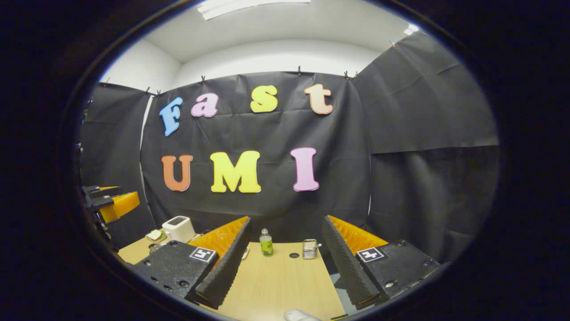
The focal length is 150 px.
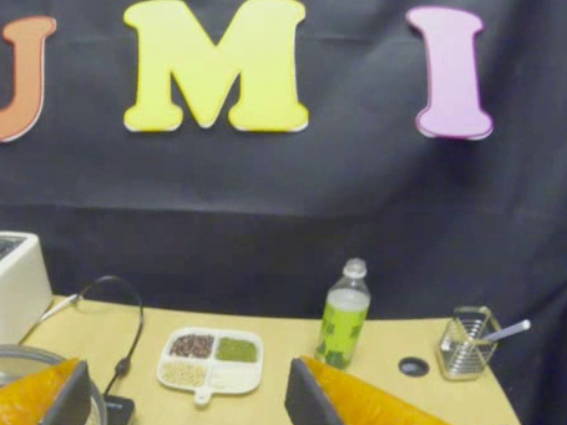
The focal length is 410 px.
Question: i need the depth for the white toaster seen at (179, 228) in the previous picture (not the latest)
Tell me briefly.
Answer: About 22.7 inches.

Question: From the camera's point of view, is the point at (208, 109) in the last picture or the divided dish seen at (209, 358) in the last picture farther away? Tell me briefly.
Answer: Looks like the point at (208, 109) in the last picture.

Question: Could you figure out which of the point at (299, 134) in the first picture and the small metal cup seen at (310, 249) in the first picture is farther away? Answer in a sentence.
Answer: The more distant is the point at (299, 134) in the first picture.

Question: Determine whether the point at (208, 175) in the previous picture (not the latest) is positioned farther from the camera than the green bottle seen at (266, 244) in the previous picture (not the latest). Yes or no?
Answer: Yes.

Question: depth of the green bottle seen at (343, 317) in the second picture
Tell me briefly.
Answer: Maybe 21.3 inches.

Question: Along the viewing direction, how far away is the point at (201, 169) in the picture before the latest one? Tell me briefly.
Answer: Around 34.4 inches.

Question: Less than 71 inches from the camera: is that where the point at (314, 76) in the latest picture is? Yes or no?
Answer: Yes.

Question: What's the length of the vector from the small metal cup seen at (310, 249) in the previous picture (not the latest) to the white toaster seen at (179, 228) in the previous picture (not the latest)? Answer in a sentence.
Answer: It comes to 29.8 inches.

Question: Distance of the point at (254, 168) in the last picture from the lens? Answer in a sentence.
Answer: Its depth is about 29.9 inches.

